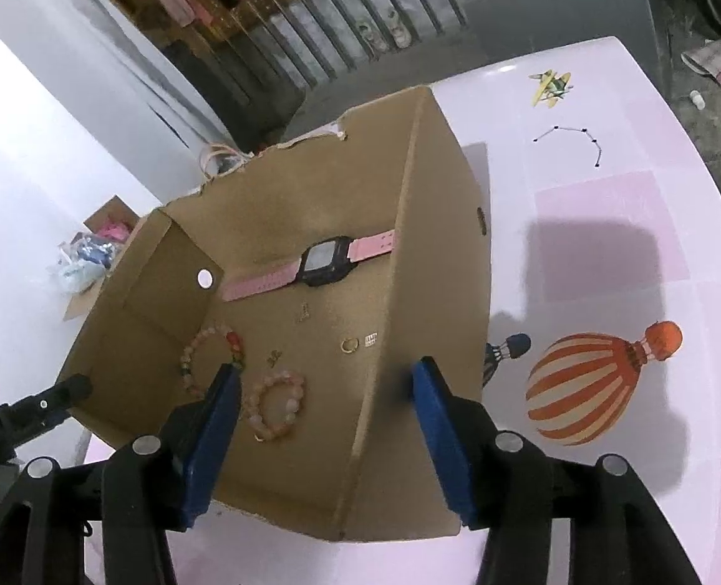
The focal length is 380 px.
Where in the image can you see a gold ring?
(349, 345)

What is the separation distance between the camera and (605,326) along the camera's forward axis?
18.1 cm

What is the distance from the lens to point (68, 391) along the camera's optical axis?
0.20 meters

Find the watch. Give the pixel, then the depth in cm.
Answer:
[324, 261], 30.7 cm

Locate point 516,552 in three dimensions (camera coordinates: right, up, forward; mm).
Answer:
(27, -44, 50)

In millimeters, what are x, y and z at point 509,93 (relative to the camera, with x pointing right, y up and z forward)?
(160, 204, 340)

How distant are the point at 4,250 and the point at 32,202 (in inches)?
9.78

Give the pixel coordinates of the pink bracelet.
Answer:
(280, 404)

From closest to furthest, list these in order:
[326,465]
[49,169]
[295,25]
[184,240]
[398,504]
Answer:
[398,504] < [326,465] < [184,240] < [49,169] < [295,25]

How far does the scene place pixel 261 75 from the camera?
2148 millimetres

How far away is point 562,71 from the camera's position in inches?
12.28

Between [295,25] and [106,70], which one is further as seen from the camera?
[295,25]

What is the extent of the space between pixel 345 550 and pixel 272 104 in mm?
2256

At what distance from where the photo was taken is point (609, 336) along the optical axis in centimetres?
17.7

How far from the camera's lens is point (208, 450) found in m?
0.08

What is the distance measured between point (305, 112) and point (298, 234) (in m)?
1.96

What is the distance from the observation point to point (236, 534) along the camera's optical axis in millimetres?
219

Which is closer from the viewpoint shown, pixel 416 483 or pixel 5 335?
pixel 416 483

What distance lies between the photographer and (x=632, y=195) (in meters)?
0.21

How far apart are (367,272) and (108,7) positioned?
1.44 metres
